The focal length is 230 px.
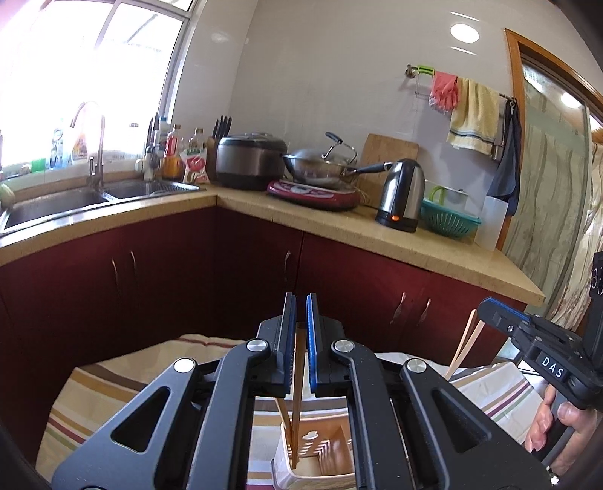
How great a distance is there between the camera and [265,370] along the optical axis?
67 mm

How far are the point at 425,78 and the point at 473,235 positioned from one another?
0.774 meters

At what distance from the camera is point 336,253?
2.074 feet

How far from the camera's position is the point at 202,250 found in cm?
78.8

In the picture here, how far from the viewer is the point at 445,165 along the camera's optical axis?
0.895m

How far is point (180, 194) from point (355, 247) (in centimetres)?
59.1

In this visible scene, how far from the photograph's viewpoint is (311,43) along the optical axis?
0.993 metres

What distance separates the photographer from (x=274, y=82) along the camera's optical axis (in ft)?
3.814

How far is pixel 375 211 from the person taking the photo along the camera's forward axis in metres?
0.945

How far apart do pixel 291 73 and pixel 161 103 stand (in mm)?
785

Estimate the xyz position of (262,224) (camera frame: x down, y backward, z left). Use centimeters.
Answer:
(-6.0, -72.3, 12.3)

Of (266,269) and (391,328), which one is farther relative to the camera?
(266,269)

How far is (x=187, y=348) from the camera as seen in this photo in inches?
14.89

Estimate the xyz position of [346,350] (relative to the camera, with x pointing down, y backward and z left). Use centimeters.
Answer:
(3.6, -7.2, -1.5)

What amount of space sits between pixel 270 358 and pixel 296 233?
60.8 cm

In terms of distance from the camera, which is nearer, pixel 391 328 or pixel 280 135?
pixel 391 328

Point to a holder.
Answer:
[320,449]
